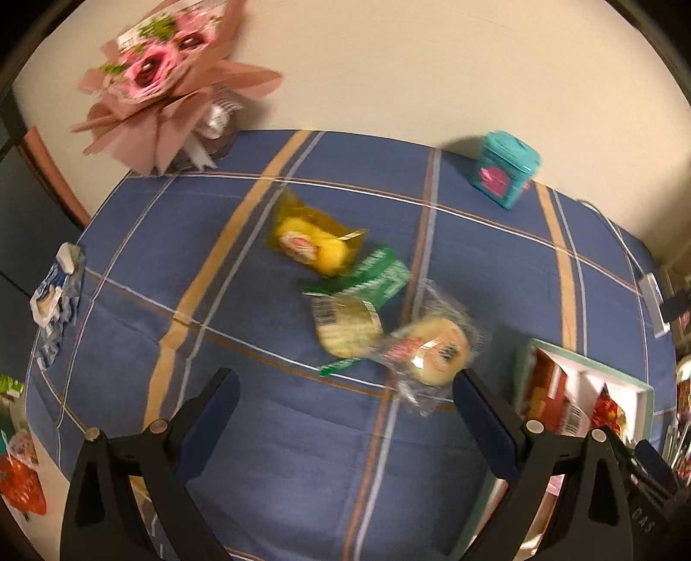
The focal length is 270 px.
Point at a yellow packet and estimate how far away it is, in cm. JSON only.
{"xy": [305, 234], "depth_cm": 24.4}
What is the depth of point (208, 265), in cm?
28.0
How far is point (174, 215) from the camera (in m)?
0.323
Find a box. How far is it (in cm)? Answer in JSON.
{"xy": [507, 164], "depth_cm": 26.0}
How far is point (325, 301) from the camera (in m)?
0.208
